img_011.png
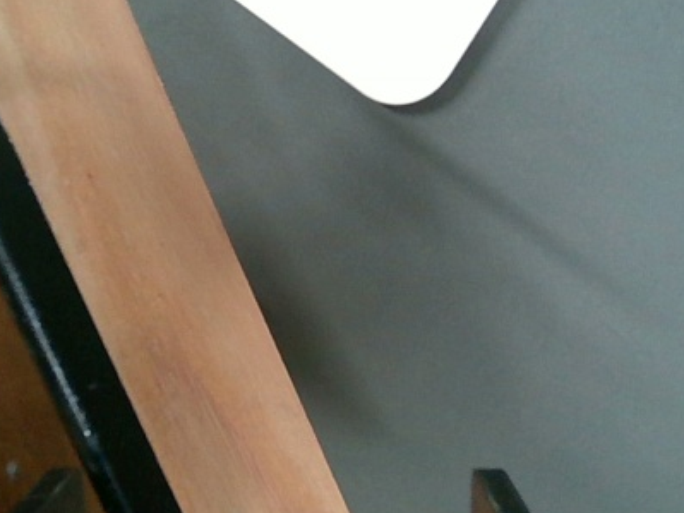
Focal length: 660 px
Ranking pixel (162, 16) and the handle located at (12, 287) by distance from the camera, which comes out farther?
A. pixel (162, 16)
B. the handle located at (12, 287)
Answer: A. pixel (162, 16)
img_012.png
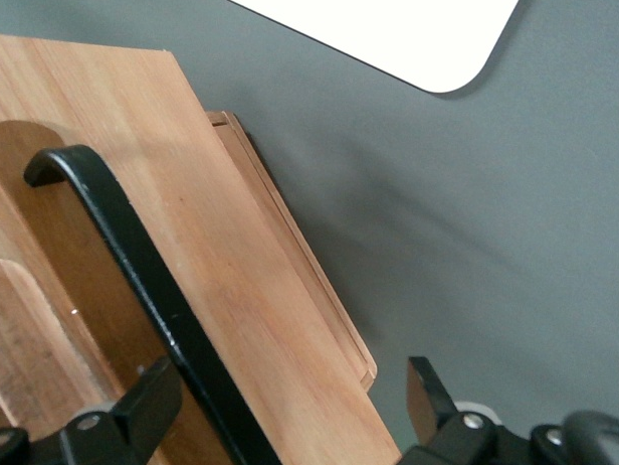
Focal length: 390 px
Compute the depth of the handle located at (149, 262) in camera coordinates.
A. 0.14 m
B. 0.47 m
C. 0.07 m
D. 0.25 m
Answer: A. 0.14 m
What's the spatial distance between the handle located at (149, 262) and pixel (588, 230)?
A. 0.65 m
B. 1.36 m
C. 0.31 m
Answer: C. 0.31 m
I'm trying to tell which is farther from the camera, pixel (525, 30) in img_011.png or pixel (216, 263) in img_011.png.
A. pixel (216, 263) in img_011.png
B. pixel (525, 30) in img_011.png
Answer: B. pixel (525, 30) in img_011.png
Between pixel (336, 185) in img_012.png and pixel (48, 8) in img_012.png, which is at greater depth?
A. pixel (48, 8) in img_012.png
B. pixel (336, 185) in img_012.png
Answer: A. pixel (48, 8) in img_012.png
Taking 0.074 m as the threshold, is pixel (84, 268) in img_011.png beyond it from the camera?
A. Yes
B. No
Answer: A. Yes
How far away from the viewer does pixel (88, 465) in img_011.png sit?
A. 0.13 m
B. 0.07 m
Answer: A. 0.13 m
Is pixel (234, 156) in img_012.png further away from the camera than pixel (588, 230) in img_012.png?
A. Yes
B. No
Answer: A. Yes
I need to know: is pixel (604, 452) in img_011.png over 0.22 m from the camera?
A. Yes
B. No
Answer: A. Yes
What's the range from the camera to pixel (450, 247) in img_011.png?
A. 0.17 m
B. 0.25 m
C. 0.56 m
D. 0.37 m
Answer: D. 0.37 m
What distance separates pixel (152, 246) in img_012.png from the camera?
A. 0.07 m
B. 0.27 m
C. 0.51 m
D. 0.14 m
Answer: D. 0.14 m
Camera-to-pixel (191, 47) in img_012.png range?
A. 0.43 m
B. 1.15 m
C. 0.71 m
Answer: A. 0.43 m
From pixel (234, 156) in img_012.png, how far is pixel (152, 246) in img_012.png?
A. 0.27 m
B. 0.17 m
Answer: A. 0.27 m
